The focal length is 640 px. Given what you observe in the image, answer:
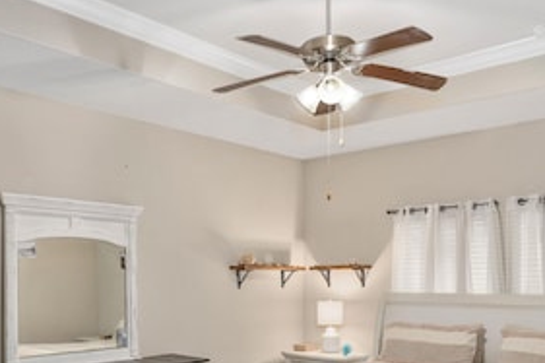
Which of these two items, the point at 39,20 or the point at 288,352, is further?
the point at 288,352

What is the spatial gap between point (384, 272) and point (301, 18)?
8.13ft

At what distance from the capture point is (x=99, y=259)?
4.17m

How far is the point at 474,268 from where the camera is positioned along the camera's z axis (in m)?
4.73

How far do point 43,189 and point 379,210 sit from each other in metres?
2.73

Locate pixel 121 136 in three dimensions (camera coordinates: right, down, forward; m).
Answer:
(-1.04, -0.29, 4.42)

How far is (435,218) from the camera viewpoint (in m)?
4.94

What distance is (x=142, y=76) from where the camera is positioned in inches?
145

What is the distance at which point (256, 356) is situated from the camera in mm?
5237

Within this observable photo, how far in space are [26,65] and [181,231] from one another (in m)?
1.73

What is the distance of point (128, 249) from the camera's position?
14.2 ft

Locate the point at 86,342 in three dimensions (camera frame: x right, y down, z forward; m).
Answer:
(-1.22, 1.06, 4.02)

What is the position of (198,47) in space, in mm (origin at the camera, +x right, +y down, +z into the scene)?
(-442, -773, 3898)

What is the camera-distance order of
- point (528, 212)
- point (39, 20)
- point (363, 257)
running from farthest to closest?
point (363, 257)
point (528, 212)
point (39, 20)

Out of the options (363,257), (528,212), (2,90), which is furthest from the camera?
(363,257)

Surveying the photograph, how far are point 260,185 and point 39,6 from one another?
261 cm

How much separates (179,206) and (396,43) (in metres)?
2.49

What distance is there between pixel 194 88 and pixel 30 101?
3.30 ft

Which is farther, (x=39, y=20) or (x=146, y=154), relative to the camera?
(x=146, y=154)

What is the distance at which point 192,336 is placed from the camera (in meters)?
4.71

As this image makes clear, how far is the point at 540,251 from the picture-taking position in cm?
443

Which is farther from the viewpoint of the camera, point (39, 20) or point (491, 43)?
point (491, 43)

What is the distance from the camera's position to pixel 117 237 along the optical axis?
4.26 meters
